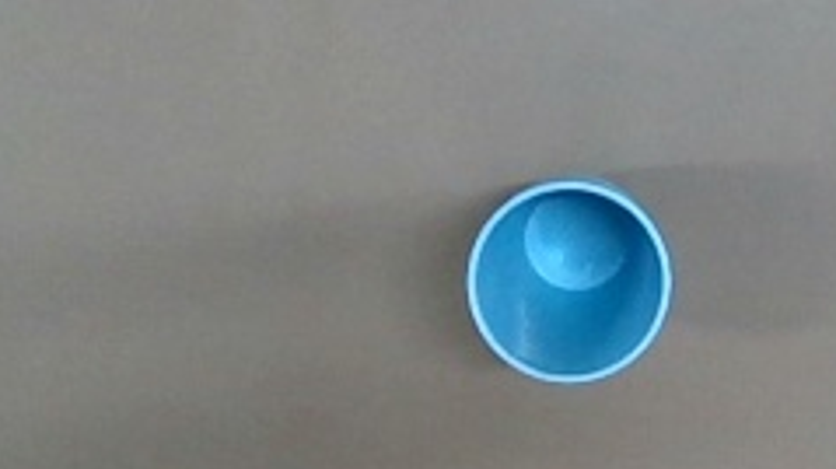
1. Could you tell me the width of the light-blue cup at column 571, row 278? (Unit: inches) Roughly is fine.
3 inches
